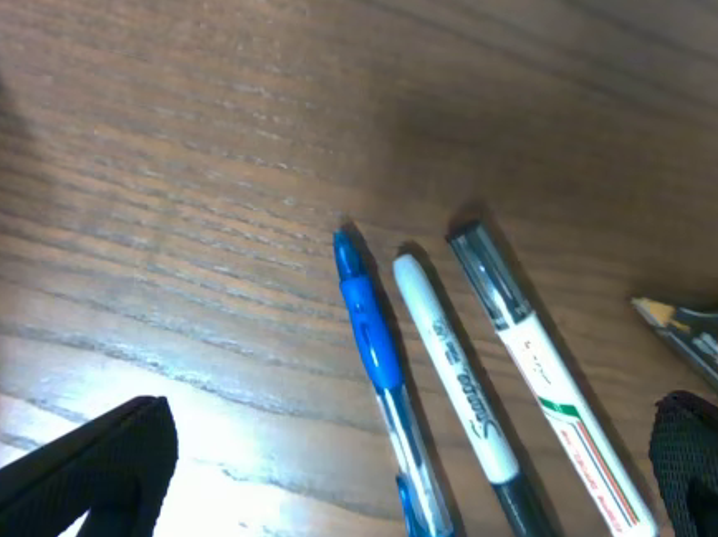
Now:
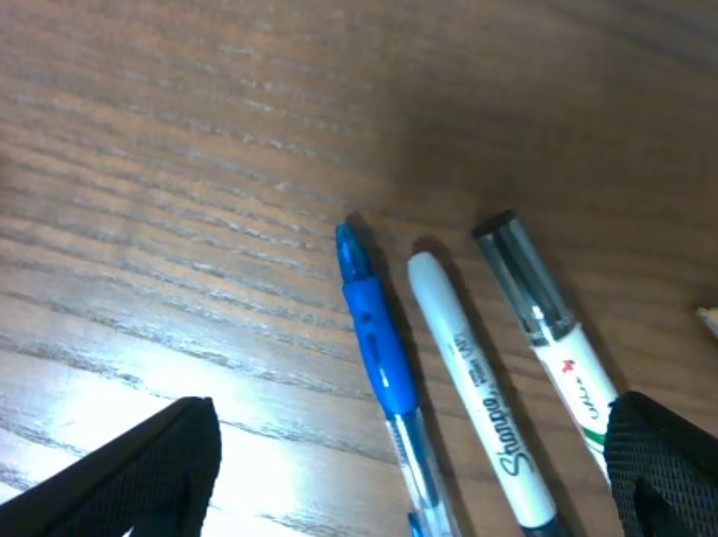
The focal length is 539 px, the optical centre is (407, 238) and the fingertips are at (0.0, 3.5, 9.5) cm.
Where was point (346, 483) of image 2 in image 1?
[343, 451]
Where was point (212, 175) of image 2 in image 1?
[229, 193]
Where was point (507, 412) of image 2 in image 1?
[477, 386]
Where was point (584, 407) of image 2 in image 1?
[541, 379]
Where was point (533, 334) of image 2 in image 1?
[497, 320]
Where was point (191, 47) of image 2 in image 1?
[211, 87]
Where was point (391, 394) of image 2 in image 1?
[380, 372]
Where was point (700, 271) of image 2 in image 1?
[632, 268]
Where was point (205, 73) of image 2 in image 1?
[224, 108]
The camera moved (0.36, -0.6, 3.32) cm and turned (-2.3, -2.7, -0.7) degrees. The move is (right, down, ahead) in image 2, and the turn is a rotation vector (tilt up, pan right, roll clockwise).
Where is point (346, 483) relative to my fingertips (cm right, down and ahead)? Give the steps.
In image 1: (343, 451)
Lens distortion: small
Without the rotation = (343, 451) rotated by (2.3, 2.7, 0.7) degrees = (367, 425)
Disparity in y = 425 - 483 = -58 px
Pixels from centre = 425 - 238 = 187 px
Depth = (focal length · move down - pixels from centre · move ahead) / disparity = (539 · (-0.6) - 187 · 3.32) / (-58) = (-323.4 - 620.84) / (-58) = -944.24 / (-58) = 16.3 cm
Right of the camera = (x - centre x) · depth / focal length = (346 - 407) · 16.3 / 539 = -1.8 cm
Down from the camera = (y - centre y) · depth / focal length = (483 - 238) · 16.3 / 539 = 7.4 cm
From the fingertips = (right, down, depth) - fingertips = (-1.8, 7.4, 16.3) - (0.0, 3.5, 9.5) = (-1.8, 3.9, 6.8) cm
Between the fingers? no
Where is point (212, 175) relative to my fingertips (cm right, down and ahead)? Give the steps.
In image 1: (229, 193)
Lens distortion: small
Without the rotation = (229, 193) rotated by (2.3, 2.7, 0.7) degrees = (257, 170)
Disparity in x = 257 - 212 = 45 px
Pixels from centre = 257 - 407 = -150 px
Depth = (focal length · move right - pixels from centre · move ahead) / disparity = (539 · 0.36 - (-150) · 3.32) / 45 = (194.04 - (-498)) / 45 = 692.04 / 45 = 15.4 cm
Right of the camera = (x - centre x) · depth / focal length = (212 - 407) · 15.4 / 539 = -5.6 cm
Down from the camera = (y - centre y) · depth / focal length = (175 - 238) · 15.4 / 539 = -1.8 cm
From the fingertips = (right, down, depth) - fingertips = (-5.6, -1.8, 15.4) - (0.0, 3.5, 9.5) = (-5.6, -5.3, 5.9) cm
Between the fingers? no
